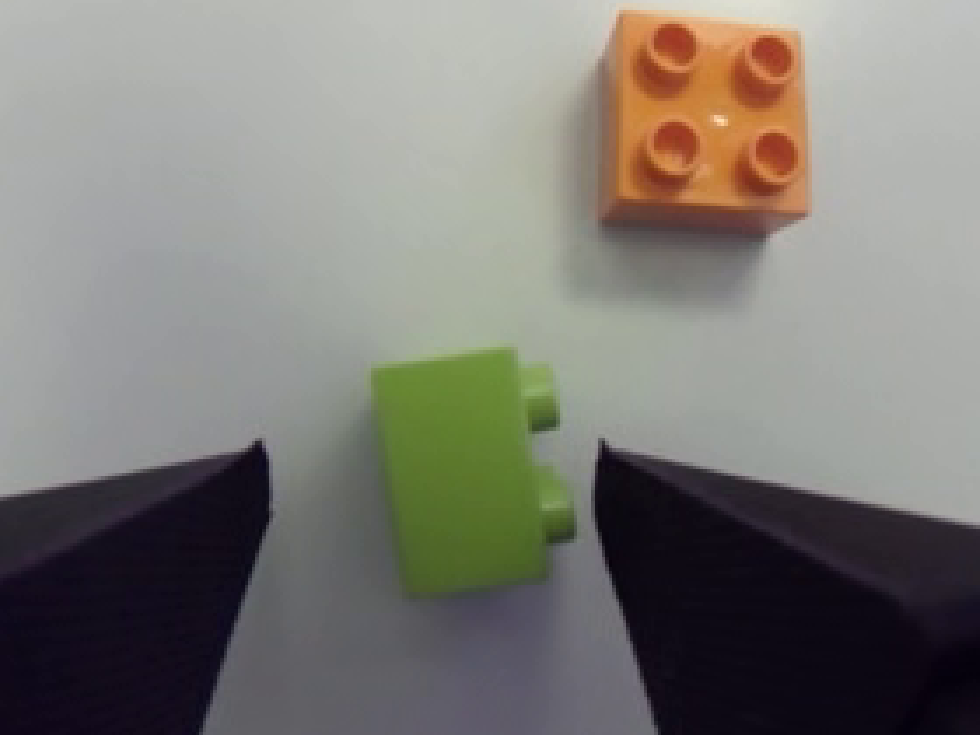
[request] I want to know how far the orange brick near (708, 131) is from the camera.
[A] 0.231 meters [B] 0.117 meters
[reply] B
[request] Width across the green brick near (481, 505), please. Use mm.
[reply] 19 millimeters
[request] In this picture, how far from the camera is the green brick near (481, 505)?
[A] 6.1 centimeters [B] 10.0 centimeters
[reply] B
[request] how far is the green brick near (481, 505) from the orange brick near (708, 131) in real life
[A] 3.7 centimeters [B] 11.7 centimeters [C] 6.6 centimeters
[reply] C
